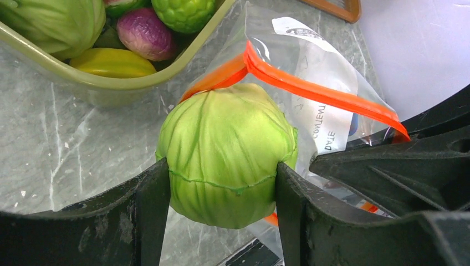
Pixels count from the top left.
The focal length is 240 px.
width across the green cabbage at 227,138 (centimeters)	8
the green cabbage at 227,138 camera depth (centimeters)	13
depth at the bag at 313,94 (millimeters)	129
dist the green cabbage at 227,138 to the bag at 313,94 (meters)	0.05
